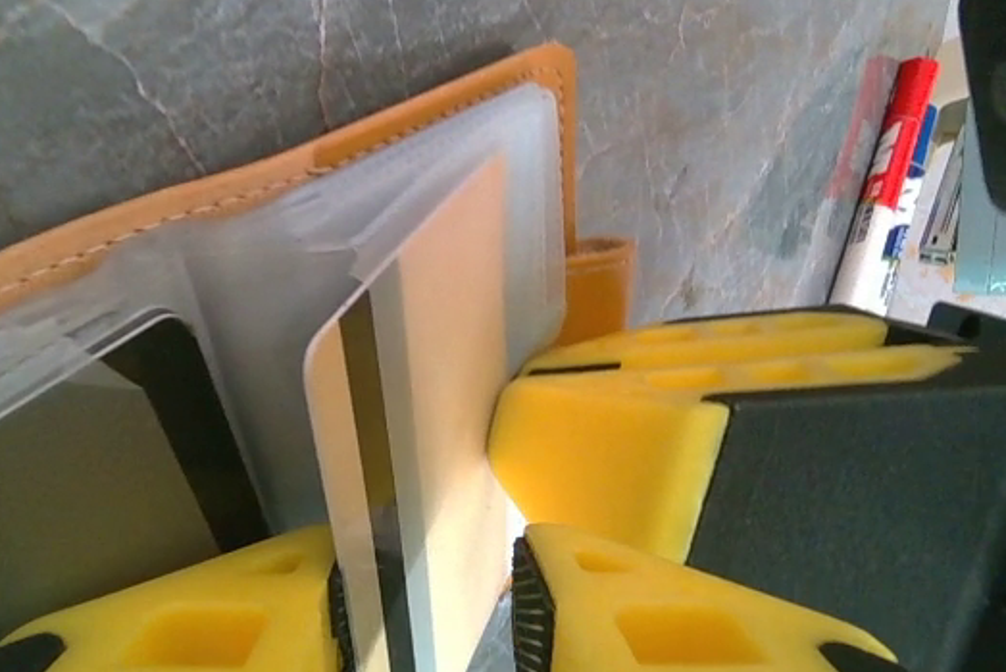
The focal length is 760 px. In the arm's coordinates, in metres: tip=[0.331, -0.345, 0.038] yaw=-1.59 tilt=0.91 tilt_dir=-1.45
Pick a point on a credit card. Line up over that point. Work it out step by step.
Credit card: pixel (447, 334)
Going straight down, the gripper lands at: (409, 543)
Offset right in the image ≈ 0.012 m
Offset up in the image ≈ 0.024 m
Image right, in the arm's axes = (cos(yaw), sin(yaw)) = (cos(-1.59), sin(-1.59)) = (-0.019, -1.000)
Image up, in the arm's axes = (-sin(yaw), cos(yaw)) = (1.000, -0.019)
Move = offset right × image right + offset up × image up = 0.012 × (-0.019, -1.000) + 0.024 × (1.000, -0.019) = (0.024, -0.012) m
New position = tip + move = (0.331, -0.345) + (0.024, -0.012) = (0.355, -0.357) m
Length of the move = √(0.024² + (-0.012)²) = 0.027 m
Already lined up (within 0.02 m)? 0.027 ≥ 0.02, so no
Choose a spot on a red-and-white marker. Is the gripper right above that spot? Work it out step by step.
Red-and-white marker: pixel (889, 180)
Going straight down, the gripper lands at: (409, 543)
Offset right in the image ≈ 0.341 m
Offset up in the image ≈ -0.014 m, ignoring height (the point only appears above the landing spot because of the viewpoint)
Image right, in the arm's axes = (cos(yaw), sin(yaw)) = (cos(-1.59), sin(-1.59)) = (-0.019, -1.000)
Image up, in the arm's axes = (-sin(yaw), cos(yaw)) = (1.000, -0.019)
Move = offset right × image right + offset up × image up = 0.341 × (-0.019, -1.000) + (-0.014) × (1.000, -0.019) = (-0.020, -0.341) m
New position = tip + move = (0.331, -0.345) + (-0.020, -0.341) = (0.311, -0.686) m
Length of the move = √((-0.020)² + (-0.341)²) = 0.342 m
Lined up (within 0.02 m)? 0.342 ≥ 0.02, so no
